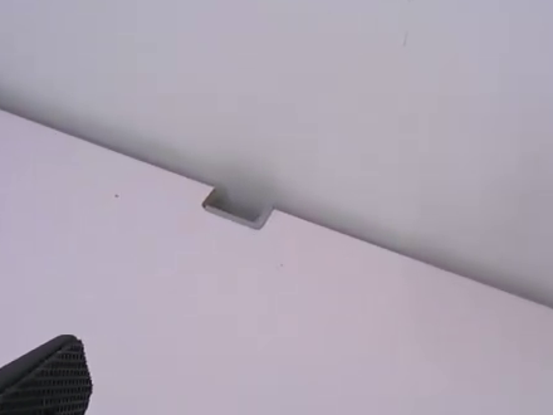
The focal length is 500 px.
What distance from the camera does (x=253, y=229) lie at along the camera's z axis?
1.553ft

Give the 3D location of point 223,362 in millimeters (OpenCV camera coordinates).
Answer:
(-39, 116, 382)

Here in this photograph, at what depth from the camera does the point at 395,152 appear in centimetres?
41.1

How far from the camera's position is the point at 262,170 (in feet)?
1.62

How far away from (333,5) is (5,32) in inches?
14.28

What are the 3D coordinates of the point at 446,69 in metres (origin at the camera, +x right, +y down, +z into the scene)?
(0.123, -0.100, 0.342)

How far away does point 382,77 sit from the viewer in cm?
36.8

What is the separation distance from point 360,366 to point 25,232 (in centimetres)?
31.2

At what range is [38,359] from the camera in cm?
8.6

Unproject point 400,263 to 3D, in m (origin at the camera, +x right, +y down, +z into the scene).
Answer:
(0.116, 0.052, 0.455)

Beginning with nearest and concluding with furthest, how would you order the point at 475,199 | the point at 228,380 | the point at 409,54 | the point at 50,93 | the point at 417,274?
1. the point at 409,54
2. the point at 228,380
3. the point at 475,199
4. the point at 417,274
5. the point at 50,93

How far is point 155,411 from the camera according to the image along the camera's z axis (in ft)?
1.17

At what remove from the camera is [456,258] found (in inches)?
18.14

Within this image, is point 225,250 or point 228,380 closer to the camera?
point 228,380

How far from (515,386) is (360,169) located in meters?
0.22

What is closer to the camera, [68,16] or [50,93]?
[68,16]

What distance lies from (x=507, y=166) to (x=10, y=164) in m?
0.47

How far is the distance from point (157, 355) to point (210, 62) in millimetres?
244

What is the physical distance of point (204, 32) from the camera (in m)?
0.41

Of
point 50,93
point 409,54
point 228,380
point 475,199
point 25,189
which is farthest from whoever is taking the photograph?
point 50,93

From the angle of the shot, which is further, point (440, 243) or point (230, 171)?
point (230, 171)

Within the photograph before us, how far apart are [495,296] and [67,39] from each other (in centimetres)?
47.3

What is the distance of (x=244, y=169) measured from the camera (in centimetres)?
50.3
